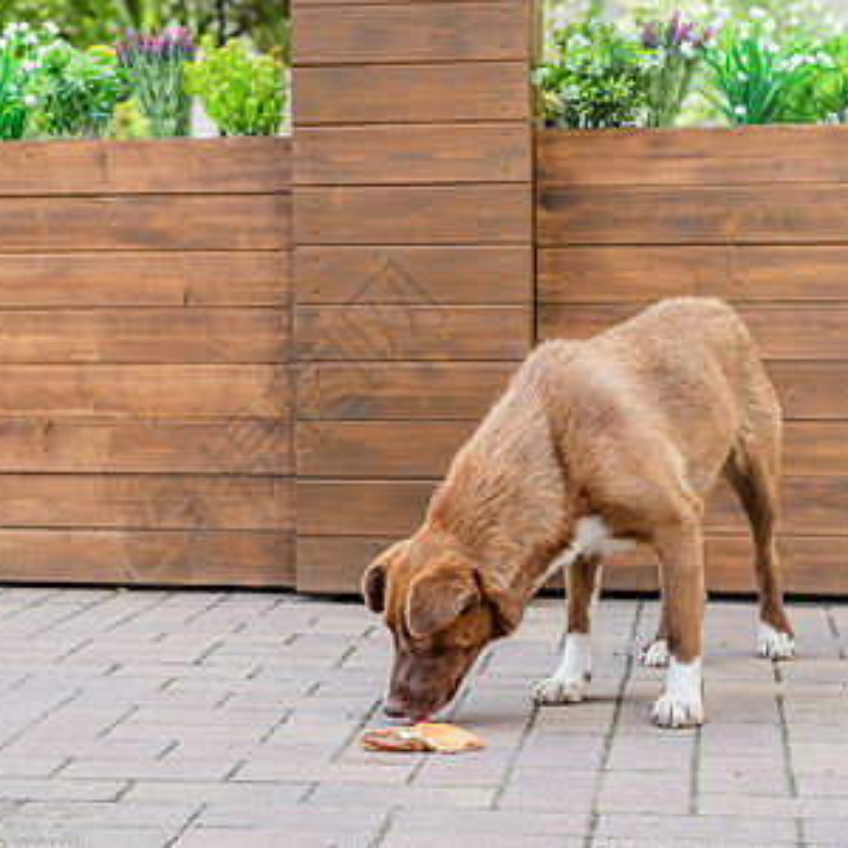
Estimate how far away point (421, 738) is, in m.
4.676
